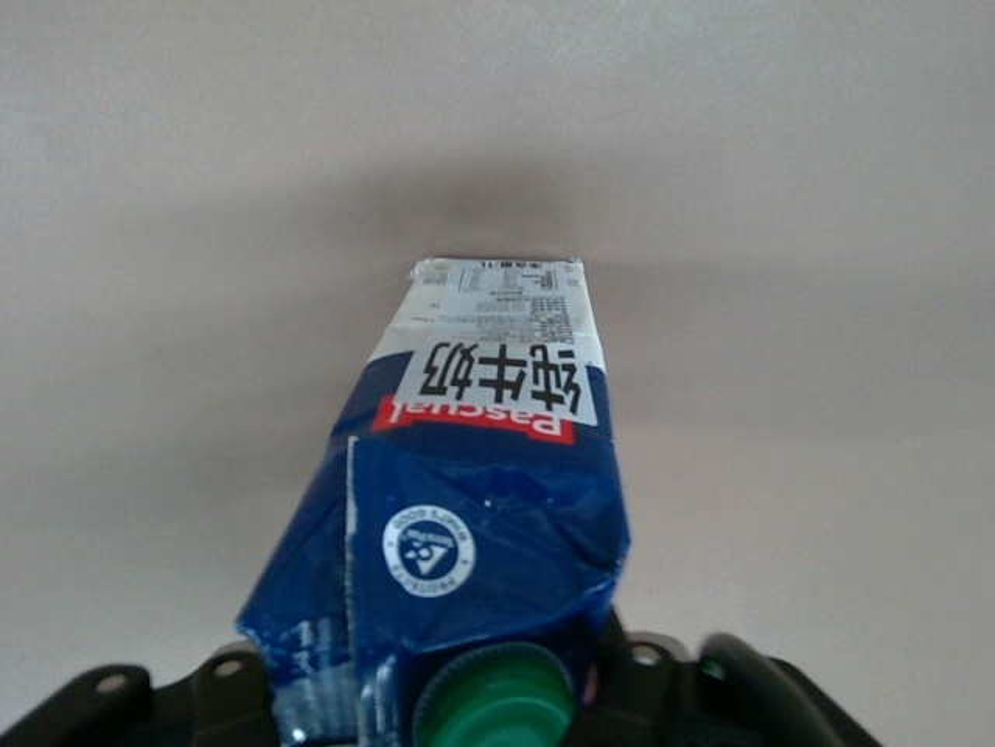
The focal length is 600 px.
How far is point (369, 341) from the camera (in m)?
0.297
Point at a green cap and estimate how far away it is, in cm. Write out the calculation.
Location: (506, 693)
Edges: (423, 694), (571, 694)
Size in the image = 571 − 423 = 148 px
Actual size ≈ 2.7 cm
Depth = focal length × actual size ÷ size in the image = 600 × 2.7 ÷ 148 = 10.9 cm
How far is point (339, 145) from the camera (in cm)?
25.8
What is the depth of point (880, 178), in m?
0.251
